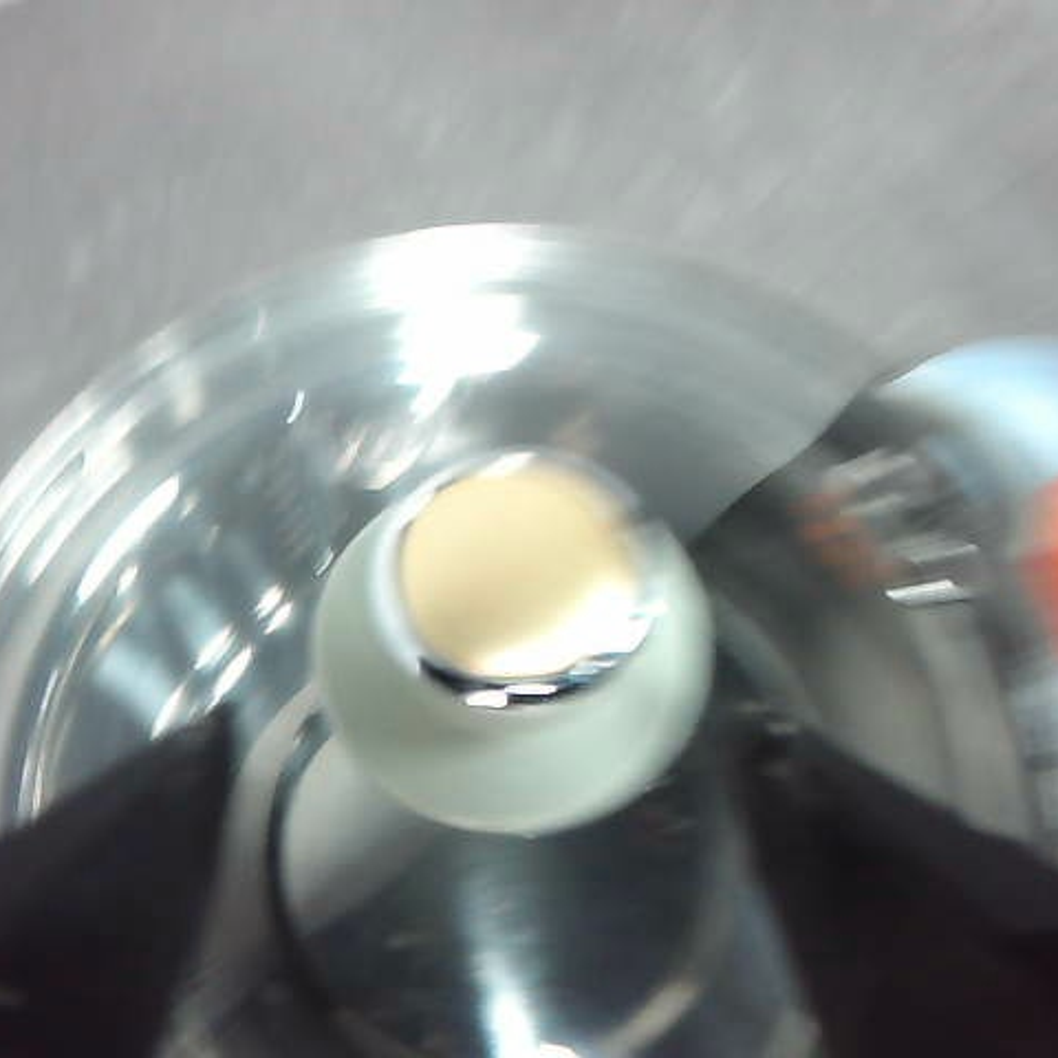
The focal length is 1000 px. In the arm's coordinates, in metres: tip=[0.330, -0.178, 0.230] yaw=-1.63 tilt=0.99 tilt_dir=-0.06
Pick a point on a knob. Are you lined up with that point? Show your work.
Knob: at (514, 640)
Going straight down, the gripper lands at: (490, 1038)
Gap right in the picture ≈ 0.004 m
Gap up in the picture ≈ 0.028 m
Picture right, in the arm's axes = (cos(yaw), sin(yaw)) = (cos(-1.63), sin(-1.63)) = (-0.059, -0.998)
Picture up, in the arm's axes = (-sin(yaw), cos(yaw)) = (0.998, -0.059)
Move = gap right × picture right + gap up × picture up = 0.004 × (-0.059, -0.998) + 0.028 × (0.998, -0.059) = (0.028, -0.006) m
New position = tip + move = (0.330, -0.178) + (0.028, -0.006) = (0.358, -0.184) m
Distance to move = √(0.028² + (-0.006)²) = 0.029 m
Lined up (within 0.02 m)? 0.029 ≥ 0.02, so no
